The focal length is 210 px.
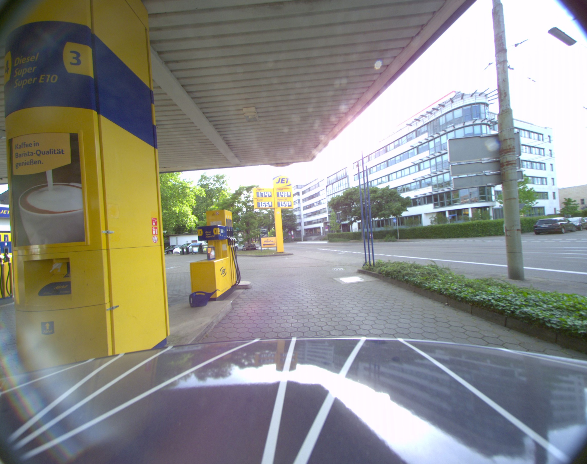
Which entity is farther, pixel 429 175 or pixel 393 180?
pixel 393 180

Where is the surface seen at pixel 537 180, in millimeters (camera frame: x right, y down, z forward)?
(50085, -11084, 42499)

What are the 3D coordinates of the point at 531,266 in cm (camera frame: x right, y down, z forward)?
(967, 131, 841)

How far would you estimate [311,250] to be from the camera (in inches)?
968

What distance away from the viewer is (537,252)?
1130 centimetres

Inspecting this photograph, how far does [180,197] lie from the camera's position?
37.1 metres

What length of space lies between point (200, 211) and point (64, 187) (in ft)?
203

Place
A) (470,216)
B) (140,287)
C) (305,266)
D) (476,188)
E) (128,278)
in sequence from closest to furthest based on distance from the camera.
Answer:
(128,278), (140,287), (476,188), (305,266), (470,216)

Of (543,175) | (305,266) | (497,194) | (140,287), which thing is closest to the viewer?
(140,287)

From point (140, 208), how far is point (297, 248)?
2698 centimetres

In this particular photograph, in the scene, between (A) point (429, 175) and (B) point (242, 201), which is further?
(A) point (429, 175)

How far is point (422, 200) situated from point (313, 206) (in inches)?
1640

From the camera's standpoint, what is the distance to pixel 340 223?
51.3m

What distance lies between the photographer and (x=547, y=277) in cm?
683

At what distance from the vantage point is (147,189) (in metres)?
2.62

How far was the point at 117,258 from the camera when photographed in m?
2.12

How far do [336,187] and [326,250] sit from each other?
40.6m

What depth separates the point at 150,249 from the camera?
8.54 feet

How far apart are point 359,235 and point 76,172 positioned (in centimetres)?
4253

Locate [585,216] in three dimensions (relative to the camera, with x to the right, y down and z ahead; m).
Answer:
(45.93, -2.89, 32.49)

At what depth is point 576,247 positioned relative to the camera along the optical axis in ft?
40.4

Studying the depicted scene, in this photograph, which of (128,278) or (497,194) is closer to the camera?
(128,278)

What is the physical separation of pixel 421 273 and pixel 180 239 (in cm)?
3812
